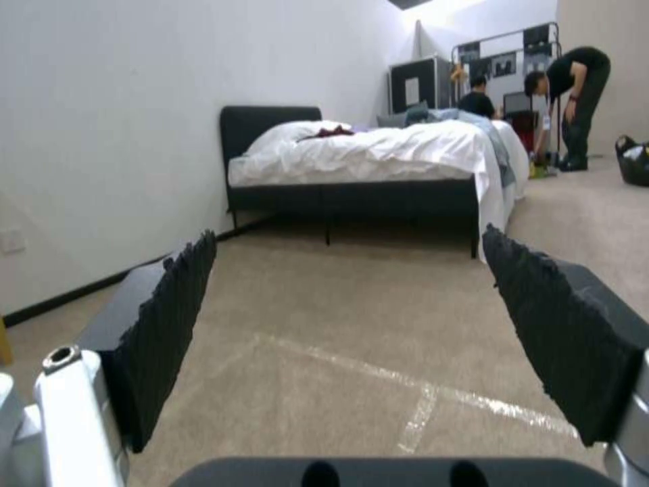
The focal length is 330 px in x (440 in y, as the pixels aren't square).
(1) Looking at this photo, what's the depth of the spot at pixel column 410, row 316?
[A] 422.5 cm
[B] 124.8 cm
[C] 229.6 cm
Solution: B
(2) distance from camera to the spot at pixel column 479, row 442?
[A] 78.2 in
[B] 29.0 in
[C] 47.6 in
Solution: B
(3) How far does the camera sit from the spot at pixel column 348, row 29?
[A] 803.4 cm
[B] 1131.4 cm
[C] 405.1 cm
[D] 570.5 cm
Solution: C
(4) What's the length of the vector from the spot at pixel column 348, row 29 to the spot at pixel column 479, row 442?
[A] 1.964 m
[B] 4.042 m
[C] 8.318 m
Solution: B
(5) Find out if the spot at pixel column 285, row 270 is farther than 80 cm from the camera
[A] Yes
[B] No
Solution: A
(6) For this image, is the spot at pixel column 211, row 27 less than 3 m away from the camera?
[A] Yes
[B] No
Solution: A
